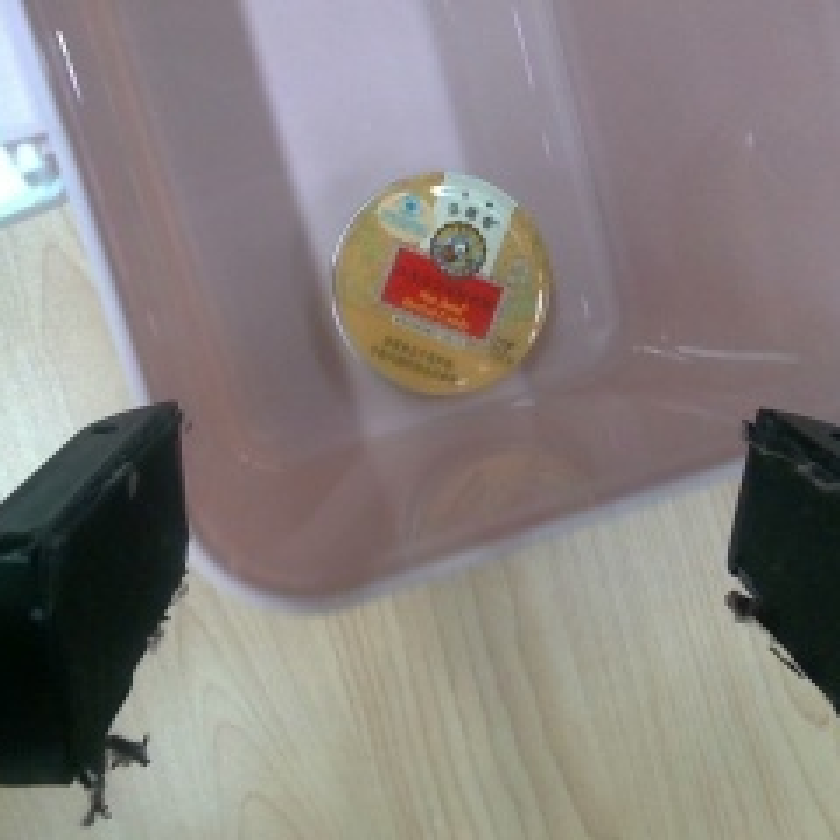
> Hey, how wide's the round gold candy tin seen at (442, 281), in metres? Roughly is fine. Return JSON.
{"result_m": 0.07}
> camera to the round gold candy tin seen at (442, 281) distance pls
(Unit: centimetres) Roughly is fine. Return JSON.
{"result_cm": 24}
